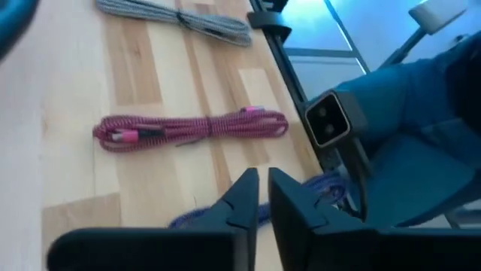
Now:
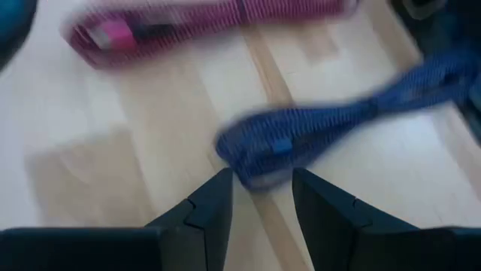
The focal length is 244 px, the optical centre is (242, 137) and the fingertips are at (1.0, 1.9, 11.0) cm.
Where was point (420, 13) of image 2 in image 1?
[321, 143]
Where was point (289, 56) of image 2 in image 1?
[236, 160]
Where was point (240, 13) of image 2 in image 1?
[208, 130]
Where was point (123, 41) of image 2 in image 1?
[130, 138]
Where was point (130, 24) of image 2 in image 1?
[137, 129]
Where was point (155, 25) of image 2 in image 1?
[152, 130]
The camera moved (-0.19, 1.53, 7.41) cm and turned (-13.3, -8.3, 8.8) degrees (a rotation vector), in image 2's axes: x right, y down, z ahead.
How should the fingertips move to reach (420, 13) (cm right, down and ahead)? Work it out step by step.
In image 1: (321, 143)
Lens distortion: small
With the camera's turn undone = (321, 143) rotated by (13.3, 8.3, -8.8) degrees = (361, 68)
Shift in x = 361 - 420 = -59 px
Pixels from centre = 361 - 242 = 119 px
Depth = (focal length * move right - pixels from centre * move ahead) / shift = (244 * (-0.19) - 119 * 7.41) / (-59) = (-46.36 - 881.79) / (-59) = -928.15 / (-59) = 15.7 cm
Right of the camera ~ 11.6 cm
Down from the camera ~ -8.1 cm
From the fingertips = (right, down, depth) - fingertips = (11.6, -8.1, 15.7) - (1.0, 1.9, 11.0) = (10.6, -10.0, 4.7) cm
If I closed now, would that point be between the fingertips? no
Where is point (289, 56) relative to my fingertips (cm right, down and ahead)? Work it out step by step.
In image 1: (236, 160)
Lens distortion: small
With the camera's turn undone = (236, 160) rotated by (13.3, 8.3, -8.8) degrees = (271, 101)
Shift in y = 101 - 56 = 45 px
Pixels from centre = 101 - 137 = -36 px
Depth = (focal length * move down - pixels from centre * move ahead) / shift = (244 * 1.53 - (-36) * 7.41) / 45 = (373.32 - (-266.76)) / 45 = 640.08 / 45 = 14.2 cm
Right of the camera = (x - centre x) * depth / focal length = (289 - 242) * 14.2 / 244 = 2.7 cm
Down from the camera = (y - centre y) * depth / focal length = (56 - 137) * 14.2 / 244 = -4.7 cm
From the fingertips = (right, down, depth) - fingertips = (2.7, -4.7, 14.2) - (1.0, 1.9, 11.0) = (1.7, -6.6, 3.2) cm
If I closed now, would that point be between the fingertips? no
